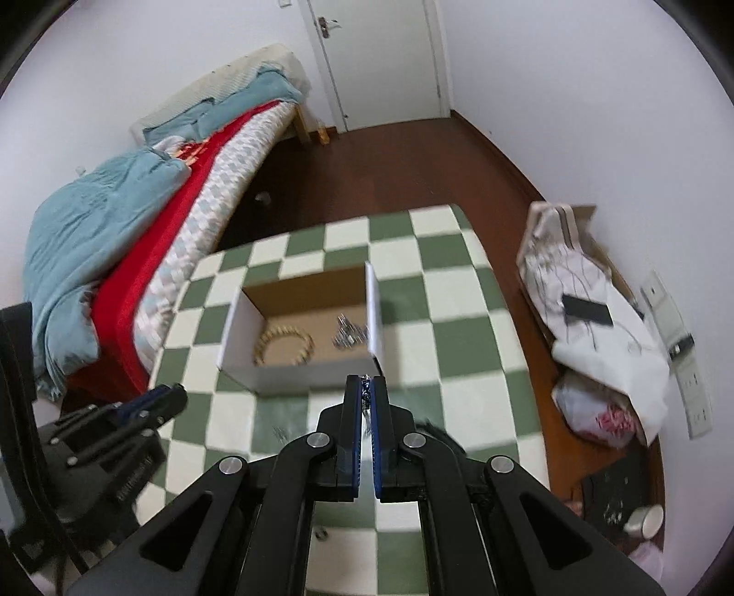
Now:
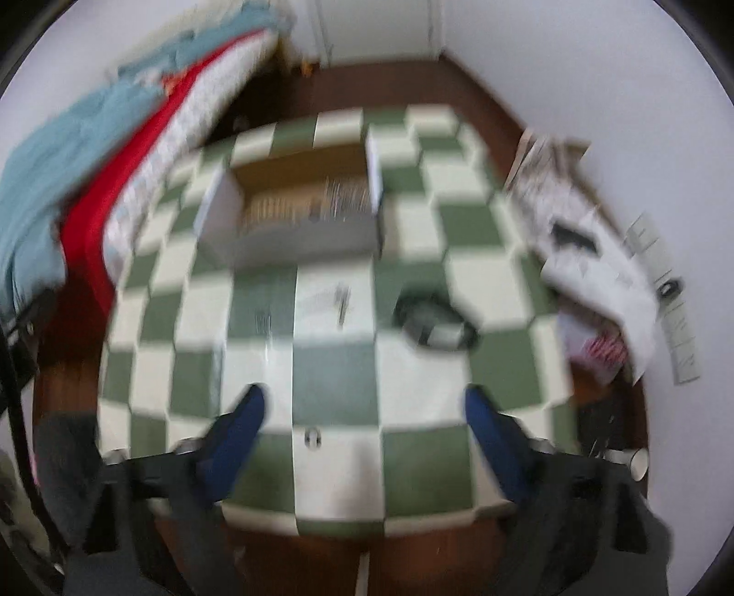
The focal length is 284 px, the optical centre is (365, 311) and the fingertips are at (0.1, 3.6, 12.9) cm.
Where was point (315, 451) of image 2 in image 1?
[322, 541]
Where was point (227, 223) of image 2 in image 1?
[246, 349]
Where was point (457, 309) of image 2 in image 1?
[449, 433]
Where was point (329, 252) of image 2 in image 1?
[335, 384]
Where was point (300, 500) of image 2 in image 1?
[310, 576]
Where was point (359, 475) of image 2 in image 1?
[357, 562]
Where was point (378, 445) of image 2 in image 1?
[374, 542]
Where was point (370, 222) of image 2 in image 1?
[369, 363]
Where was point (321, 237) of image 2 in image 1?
[328, 373]
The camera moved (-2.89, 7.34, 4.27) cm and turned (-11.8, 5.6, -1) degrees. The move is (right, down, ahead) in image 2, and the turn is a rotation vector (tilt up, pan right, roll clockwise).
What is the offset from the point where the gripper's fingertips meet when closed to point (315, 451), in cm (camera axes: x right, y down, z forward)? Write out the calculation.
In image 1: (322, 541)
Lens distortion: too large to triangulate
Depth ≈ 21.9 cm
Right of the camera ≈ -4.3 cm
Down from the camera ≈ 11.9 cm
Offset = (right, down, depth) − fingertips = (-4.3, 11.9, 21.9) − (0.1, 3.6, 12.9) = (-4.4, 8.3, 9.0) cm
Between the fingers? no
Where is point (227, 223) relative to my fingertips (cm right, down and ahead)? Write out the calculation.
In image 1: (246, 349)
Lens distortion: too large to triangulate
Depth ≈ 28.6 cm
Right of the camera ≈ -15.8 cm
Down from the camera ≈ -10.1 cm
Offset = (right, down, depth) − fingertips = (-15.8, -10.1, 28.6) − (0.1, 3.6, 12.9) = (-15.9, -13.7, 15.7) cm
Between the fingers? no
